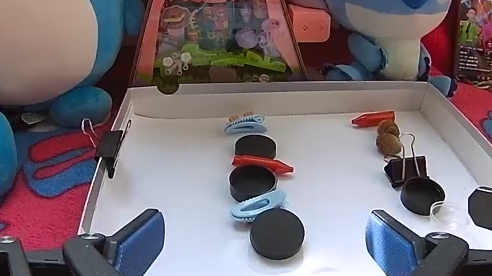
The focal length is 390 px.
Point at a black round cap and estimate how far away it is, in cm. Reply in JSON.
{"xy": [250, 182], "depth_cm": 26.7}
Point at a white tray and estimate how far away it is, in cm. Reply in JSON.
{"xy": [175, 156], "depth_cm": 30.4}
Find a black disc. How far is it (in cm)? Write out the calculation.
Pixel: (276, 233)
Opposite edges: (250, 233), (304, 233)
Size in pixels = 304 - 250 = 54 px
Real size ~ 3.3 cm
Depth = focal length * real size / size in pixels = 390 * 3.3 / 54 = 23.8 cm
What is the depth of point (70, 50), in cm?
29.3
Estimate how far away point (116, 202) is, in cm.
24.9
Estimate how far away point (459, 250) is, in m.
0.087
